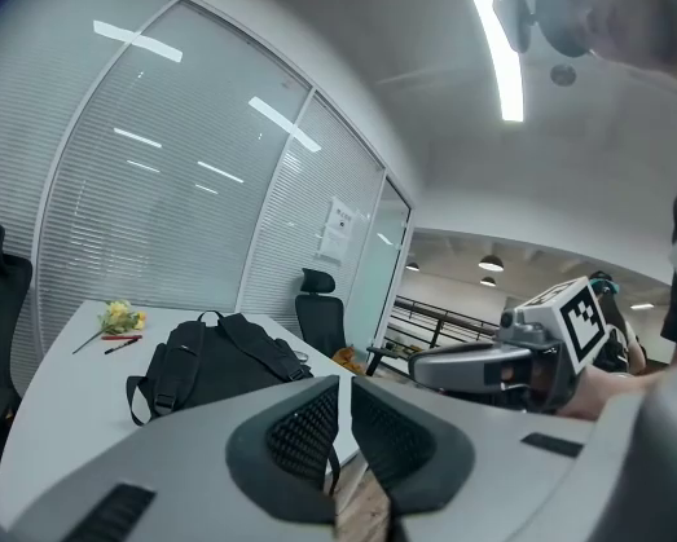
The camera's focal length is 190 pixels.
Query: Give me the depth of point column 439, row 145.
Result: approx. 2.63 metres
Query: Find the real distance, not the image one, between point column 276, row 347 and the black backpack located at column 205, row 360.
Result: approx. 0.17 metres
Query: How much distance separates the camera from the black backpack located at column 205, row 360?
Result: approx. 0.35 metres
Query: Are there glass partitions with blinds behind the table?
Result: Yes, there are glass partitions with blinds behind the table.
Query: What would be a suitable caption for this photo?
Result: A gripper's view of a backpack and flowers on a white office table.
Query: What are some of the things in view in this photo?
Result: A black backpack, yellow flowers, pens, a white table, office chairs, glass partitions and a hand-held gripper are in view.
